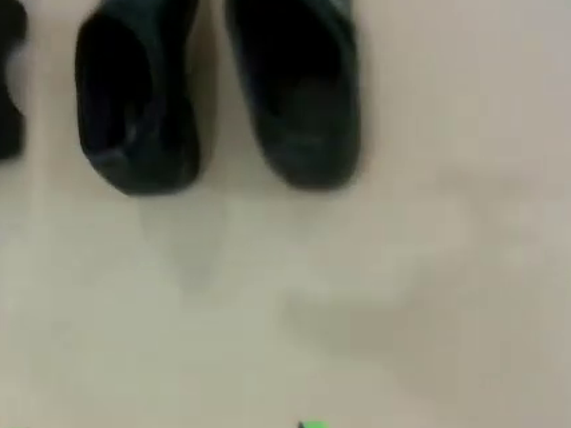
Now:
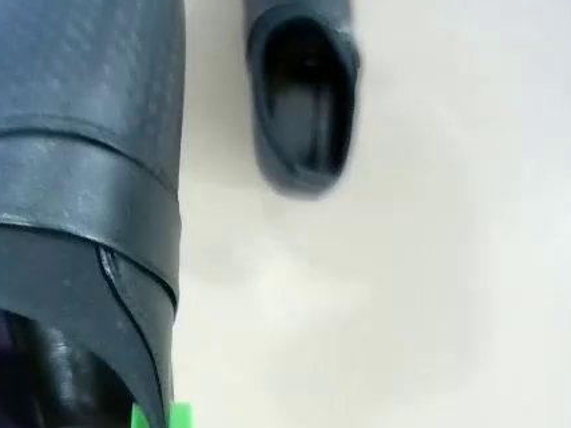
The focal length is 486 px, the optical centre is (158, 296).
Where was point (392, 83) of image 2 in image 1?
[417, 62]
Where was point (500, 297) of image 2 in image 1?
out of view
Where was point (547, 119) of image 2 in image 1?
out of view
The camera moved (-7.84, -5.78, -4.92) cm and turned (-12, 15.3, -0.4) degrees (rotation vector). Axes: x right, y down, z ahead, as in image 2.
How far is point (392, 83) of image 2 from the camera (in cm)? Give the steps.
Match in image 1: (417, 62)
Lens distortion: too large to triangulate
Depth ≈ 33.9 cm
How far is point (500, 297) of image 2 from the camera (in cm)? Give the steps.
Match in image 1: out of view, so can't triangulate
Depth ≈ 37.4 cm
